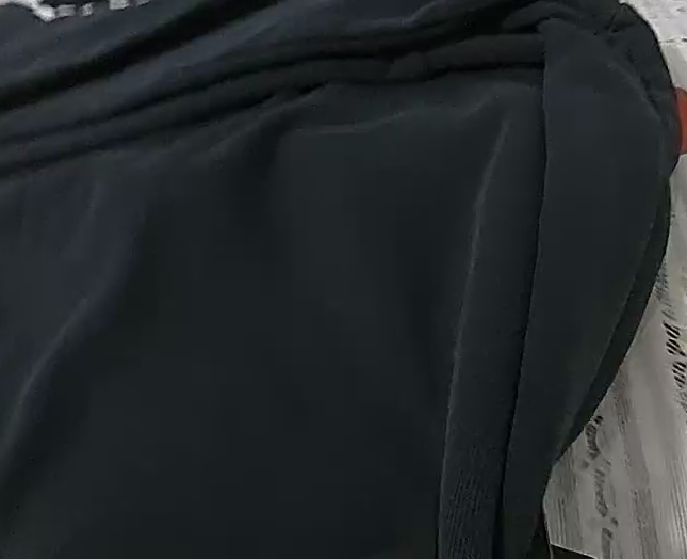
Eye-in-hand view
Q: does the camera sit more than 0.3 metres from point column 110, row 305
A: nope
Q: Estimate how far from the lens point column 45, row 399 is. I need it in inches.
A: Depth: 6 inches.
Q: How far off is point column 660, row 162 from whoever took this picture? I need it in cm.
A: Around 16 centimetres.
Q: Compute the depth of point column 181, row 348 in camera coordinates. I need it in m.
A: I'd estimate 0.17 metres.
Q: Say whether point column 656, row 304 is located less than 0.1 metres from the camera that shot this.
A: nope
